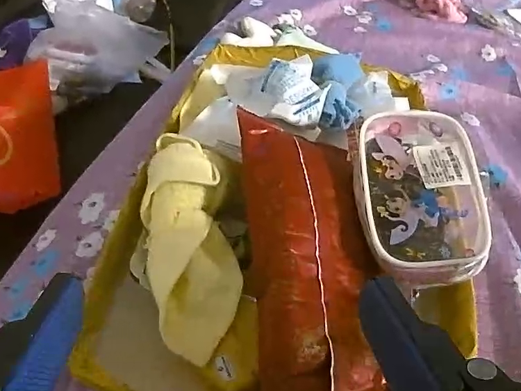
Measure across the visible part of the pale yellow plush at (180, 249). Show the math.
True span ≈ 4.9 cm
Opposite edges: (140, 243), (236, 258)
Apparent span = √((236 − 140)² + (258 − 243)²) = 97 px
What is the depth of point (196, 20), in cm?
120.9
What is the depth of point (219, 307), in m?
0.195
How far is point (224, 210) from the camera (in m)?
0.242
